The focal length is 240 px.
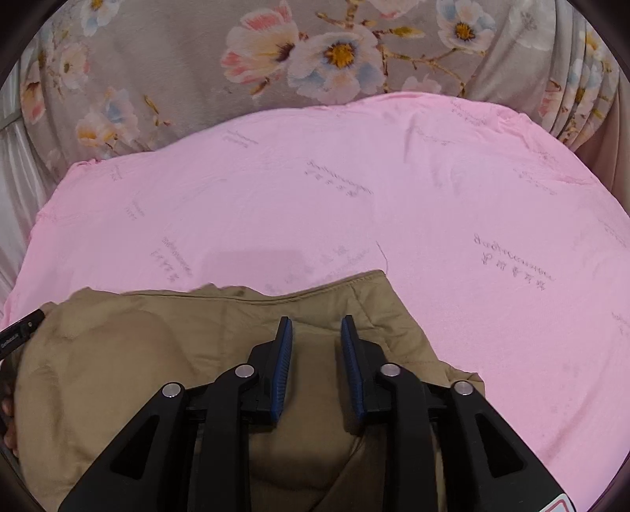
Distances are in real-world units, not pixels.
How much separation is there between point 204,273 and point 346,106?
0.490m

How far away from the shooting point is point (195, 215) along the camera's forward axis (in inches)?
11.22

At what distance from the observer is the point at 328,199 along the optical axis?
26.3cm

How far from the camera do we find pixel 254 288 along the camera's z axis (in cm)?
19.4

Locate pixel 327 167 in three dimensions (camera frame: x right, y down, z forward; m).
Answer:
(0.014, -0.129, 0.308)

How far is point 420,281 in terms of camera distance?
179mm

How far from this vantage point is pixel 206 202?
0.991ft

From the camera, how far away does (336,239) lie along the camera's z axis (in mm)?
220

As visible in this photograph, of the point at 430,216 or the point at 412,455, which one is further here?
the point at 430,216

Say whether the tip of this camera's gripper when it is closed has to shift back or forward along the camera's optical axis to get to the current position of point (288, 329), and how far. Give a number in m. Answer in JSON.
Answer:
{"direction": "back", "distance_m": 0.024}

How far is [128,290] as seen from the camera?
0.214m

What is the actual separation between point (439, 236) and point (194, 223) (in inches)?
10.79

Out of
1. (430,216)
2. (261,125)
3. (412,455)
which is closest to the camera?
(412,455)

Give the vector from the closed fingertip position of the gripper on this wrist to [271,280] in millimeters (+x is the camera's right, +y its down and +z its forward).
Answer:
(-38, -24, 68)

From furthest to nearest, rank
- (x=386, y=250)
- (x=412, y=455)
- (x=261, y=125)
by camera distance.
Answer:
(x=261, y=125) → (x=386, y=250) → (x=412, y=455)

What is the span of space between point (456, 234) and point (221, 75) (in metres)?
0.552

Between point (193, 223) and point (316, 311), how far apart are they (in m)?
0.222

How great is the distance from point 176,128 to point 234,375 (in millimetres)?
652

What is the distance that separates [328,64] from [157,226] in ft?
1.539

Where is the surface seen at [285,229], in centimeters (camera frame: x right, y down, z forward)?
(-3.1, -3.5, 24.0)

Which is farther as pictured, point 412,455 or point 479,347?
point 479,347

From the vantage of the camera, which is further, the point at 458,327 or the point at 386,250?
the point at 386,250

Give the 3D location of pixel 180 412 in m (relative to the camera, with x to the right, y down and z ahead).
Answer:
(-0.040, 0.043, 0.054)

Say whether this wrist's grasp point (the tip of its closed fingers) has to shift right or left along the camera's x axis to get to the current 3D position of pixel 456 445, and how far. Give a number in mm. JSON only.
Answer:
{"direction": "right", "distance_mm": 39}

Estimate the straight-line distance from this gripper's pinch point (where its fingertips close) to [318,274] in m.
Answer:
0.072

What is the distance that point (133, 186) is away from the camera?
390mm

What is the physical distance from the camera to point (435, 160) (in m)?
0.303
